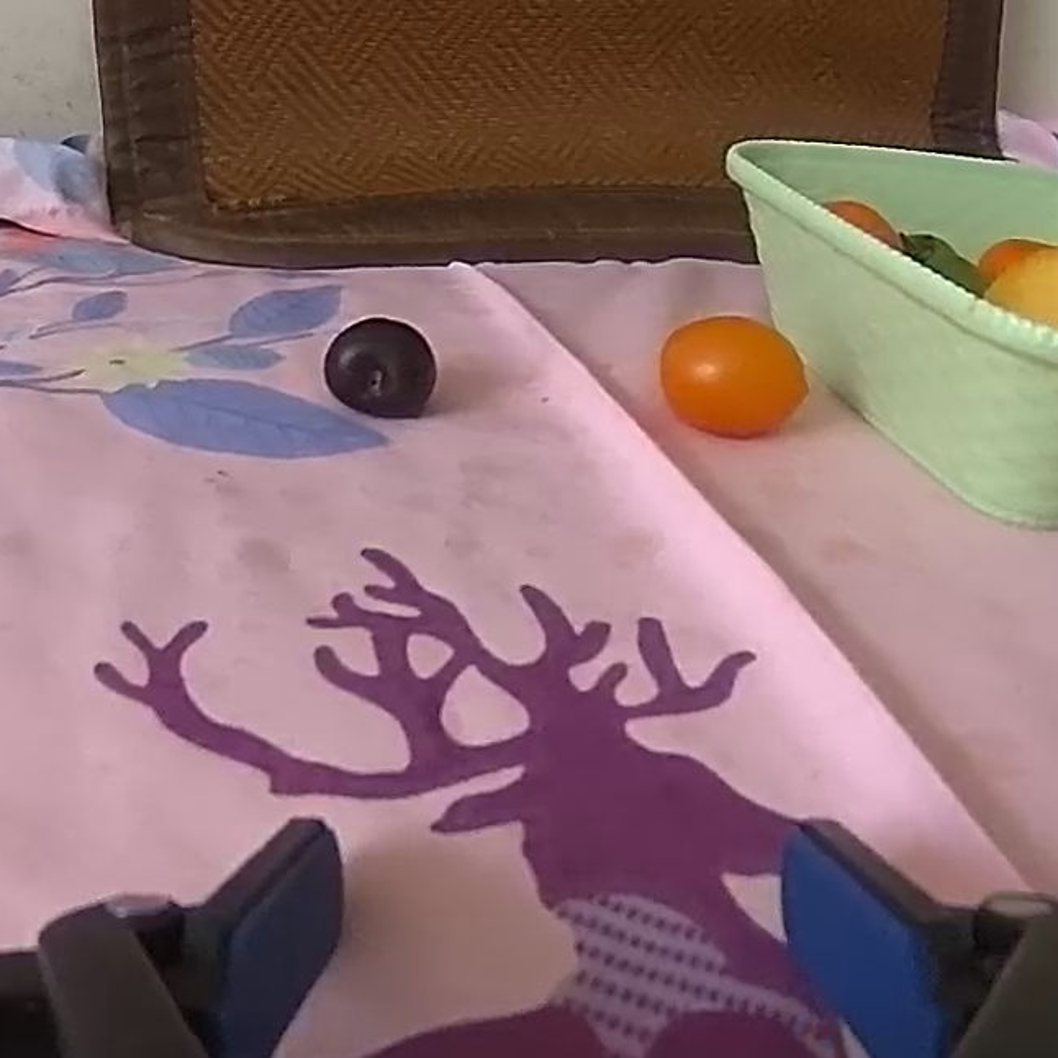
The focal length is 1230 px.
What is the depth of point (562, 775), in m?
0.19
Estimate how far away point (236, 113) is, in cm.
43.8
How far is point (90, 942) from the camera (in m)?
0.09
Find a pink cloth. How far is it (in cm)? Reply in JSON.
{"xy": [7, 578], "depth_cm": 21.4}
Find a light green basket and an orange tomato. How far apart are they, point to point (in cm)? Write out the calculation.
Light green basket: pixel (1035, 423), depth ~ 25.3 cm
Orange tomato: pixel (726, 372), depth ~ 28.7 cm
Difference across the image ~ 6.6 cm
Depth difference = 28.7 - 25.3 = 3.4 cm
Distance = sqrt(difference across the image**2 + depth difference**2) = sqrt(6.6**2 + 3.4**2) = 7.4 cm
